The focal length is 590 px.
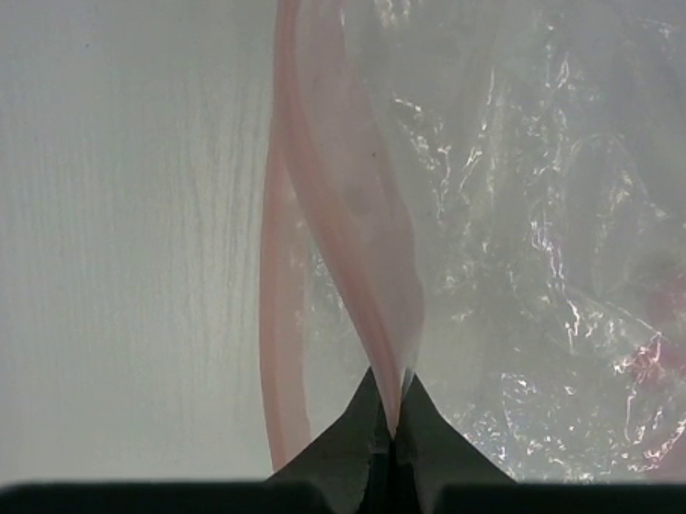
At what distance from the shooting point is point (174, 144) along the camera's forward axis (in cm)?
22.1

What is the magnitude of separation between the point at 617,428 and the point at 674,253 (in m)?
0.08

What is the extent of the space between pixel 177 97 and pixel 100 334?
0.328 ft

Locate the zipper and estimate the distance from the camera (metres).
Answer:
(348, 192), 0.226 metres

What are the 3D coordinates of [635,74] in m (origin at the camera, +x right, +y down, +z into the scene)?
(0.102, -0.064, 0.203)

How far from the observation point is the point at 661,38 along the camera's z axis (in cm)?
19.9

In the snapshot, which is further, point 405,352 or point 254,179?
point 405,352

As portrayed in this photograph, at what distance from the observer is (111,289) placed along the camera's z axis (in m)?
0.24

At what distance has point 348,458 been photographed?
86 millimetres

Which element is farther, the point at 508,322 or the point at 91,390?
the point at 91,390

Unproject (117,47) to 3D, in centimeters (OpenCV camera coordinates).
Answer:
(-7.6, -7.1, 21.4)

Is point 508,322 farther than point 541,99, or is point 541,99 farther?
point 508,322

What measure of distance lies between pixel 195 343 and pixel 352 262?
71 mm

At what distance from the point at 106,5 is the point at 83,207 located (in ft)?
0.23

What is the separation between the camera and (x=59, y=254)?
23.8 cm

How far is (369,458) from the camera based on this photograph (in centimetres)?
8.6

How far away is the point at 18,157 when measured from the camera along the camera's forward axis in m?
0.23

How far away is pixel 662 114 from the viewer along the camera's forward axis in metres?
0.20
